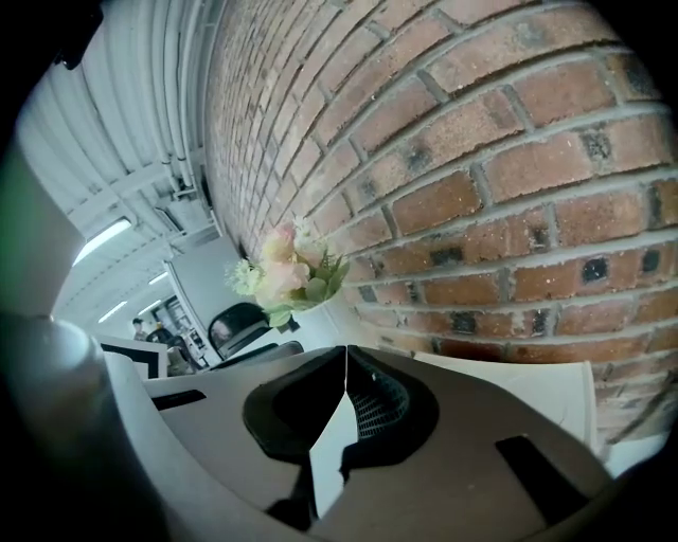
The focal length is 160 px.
3D distance between the spot at pixel (367,185) and the flowers at (283,265) (centimeters)	15.6
lens-to-spot at pixel (462,301) distance (centimeters)	18.5
the flowers at (283,265) camera distance (centimeters)	16.7
distance from camera to the spot at pixel (359,314) (centimeters)	38.4
